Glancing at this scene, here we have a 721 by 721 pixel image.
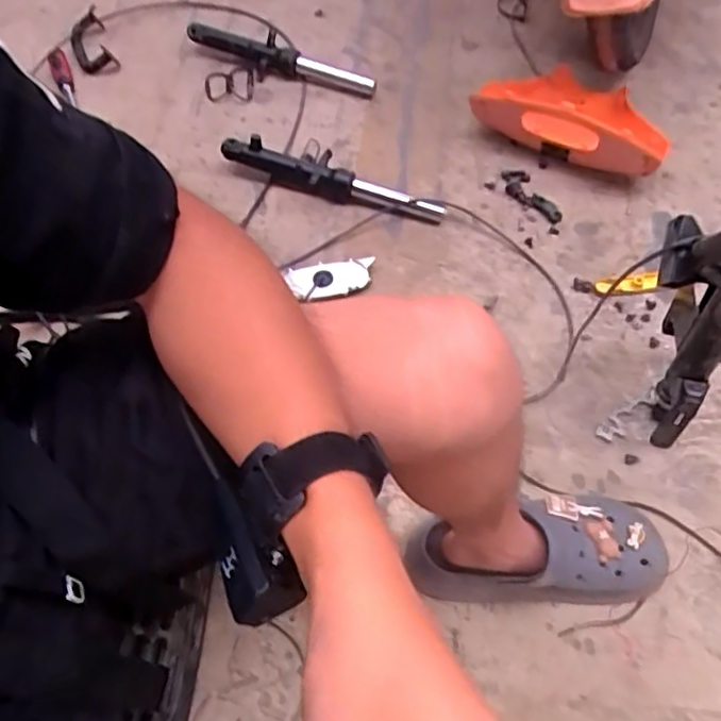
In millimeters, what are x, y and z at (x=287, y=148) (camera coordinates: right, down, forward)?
(-117, -341, 1042)

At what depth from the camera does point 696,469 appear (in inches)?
30.82

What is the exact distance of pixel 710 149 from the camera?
43.10 inches

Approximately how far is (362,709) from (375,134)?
99.0 cm

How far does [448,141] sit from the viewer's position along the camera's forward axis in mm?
1096

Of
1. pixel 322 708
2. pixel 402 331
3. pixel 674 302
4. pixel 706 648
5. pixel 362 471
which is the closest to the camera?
pixel 322 708

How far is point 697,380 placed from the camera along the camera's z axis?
71.6cm

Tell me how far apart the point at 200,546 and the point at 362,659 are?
0.23m

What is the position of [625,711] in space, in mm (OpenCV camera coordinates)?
(269, 357, 659)

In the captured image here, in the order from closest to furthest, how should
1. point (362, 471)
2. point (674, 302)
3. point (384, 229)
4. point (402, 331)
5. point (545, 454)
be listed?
point (362, 471), point (402, 331), point (545, 454), point (674, 302), point (384, 229)

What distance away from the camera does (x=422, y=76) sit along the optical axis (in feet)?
3.99

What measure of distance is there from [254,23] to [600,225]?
0.74m

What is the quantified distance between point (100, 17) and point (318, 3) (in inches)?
16.10

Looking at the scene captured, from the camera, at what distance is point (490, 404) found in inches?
14.29

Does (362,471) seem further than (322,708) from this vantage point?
Yes

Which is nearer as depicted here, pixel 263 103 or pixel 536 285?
pixel 536 285

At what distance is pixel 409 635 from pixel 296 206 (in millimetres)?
861

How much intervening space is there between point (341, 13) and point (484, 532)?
3.425 ft

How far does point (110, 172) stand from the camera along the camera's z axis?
316mm

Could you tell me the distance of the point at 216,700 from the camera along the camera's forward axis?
0.68 metres

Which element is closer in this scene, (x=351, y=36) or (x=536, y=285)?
(x=536, y=285)

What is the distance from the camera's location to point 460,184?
1039mm

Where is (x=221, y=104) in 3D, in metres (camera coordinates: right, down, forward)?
(-0.239, -0.440, 1.117)
